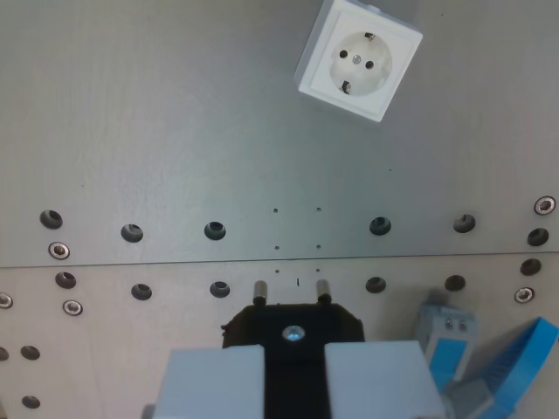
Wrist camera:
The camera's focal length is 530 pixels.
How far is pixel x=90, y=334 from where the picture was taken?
19.8 in.

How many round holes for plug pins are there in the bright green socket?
Two, but the socket is white.

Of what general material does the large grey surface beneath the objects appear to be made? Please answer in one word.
Metal

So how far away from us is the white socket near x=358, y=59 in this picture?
13.9 in.

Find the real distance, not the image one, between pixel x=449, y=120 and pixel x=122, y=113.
9.7 in.

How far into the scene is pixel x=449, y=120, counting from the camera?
15.9 in.

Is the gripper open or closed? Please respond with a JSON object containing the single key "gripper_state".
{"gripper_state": "open"}

